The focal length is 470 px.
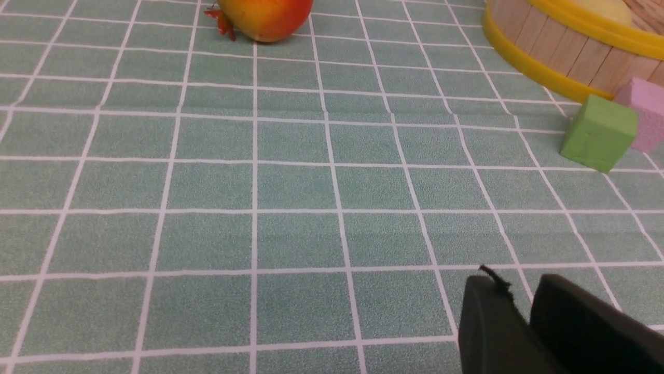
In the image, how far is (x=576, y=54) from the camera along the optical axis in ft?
1.175

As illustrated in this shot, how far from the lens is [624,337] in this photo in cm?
8.8

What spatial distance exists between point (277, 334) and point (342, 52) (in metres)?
0.247

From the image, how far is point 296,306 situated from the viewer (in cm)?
22.1

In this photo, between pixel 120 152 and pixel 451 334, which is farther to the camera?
pixel 120 152

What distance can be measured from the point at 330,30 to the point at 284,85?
0.092m

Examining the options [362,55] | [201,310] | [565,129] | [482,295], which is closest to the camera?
[482,295]

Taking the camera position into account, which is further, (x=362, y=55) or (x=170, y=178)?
(x=362, y=55)

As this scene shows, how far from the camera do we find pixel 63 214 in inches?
9.31

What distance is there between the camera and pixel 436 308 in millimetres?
232

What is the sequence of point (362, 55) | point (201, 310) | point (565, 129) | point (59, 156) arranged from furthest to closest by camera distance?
point (362, 55), point (565, 129), point (59, 156), point (201, 310)

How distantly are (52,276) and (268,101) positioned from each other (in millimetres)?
170

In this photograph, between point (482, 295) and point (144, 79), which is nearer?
point (482, 295)

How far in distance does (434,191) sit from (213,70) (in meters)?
0.179

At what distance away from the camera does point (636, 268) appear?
0.881ft

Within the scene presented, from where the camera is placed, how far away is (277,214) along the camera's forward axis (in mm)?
256

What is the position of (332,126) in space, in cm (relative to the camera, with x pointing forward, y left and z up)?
(31.3, 0.2, 4.4)

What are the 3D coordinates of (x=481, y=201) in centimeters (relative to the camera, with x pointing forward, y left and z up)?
(28.6, -8.9, -0.5)

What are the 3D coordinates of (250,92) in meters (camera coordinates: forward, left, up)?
(0.326, 0.059, 0.070)

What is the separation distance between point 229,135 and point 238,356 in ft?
0.465

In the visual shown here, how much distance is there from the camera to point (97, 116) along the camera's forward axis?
28.6 centimetres

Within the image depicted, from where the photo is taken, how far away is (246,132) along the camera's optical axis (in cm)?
29.7

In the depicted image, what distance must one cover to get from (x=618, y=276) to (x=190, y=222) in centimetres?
23.6
